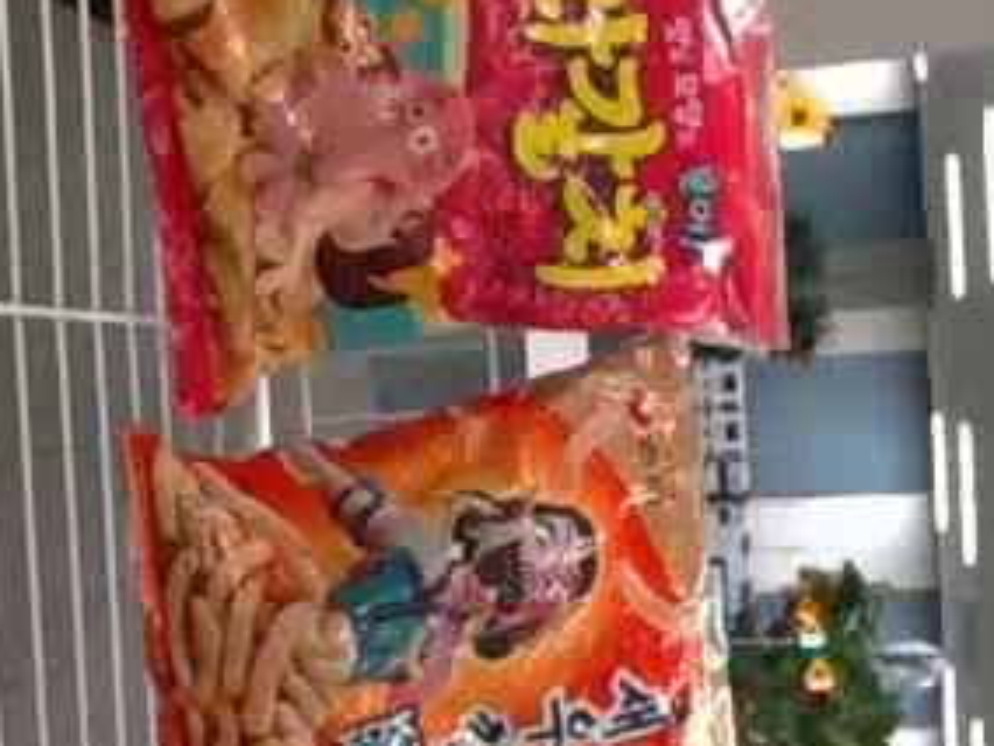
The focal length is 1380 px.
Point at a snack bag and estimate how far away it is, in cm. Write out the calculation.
Pixel: (435, 625)
Opposite edges: (156, 672), (705, 581)
Apparent size = √((705 - 156)² + (672 - 581)²) = 556 px
Actual size ≈ 19.6 cm
Depth = focal length · actual size / apparent size = 1380 · 19.6 / 556 = 48.6 cm
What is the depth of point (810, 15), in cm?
176.9
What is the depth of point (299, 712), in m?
0.444
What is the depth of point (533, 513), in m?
0.462
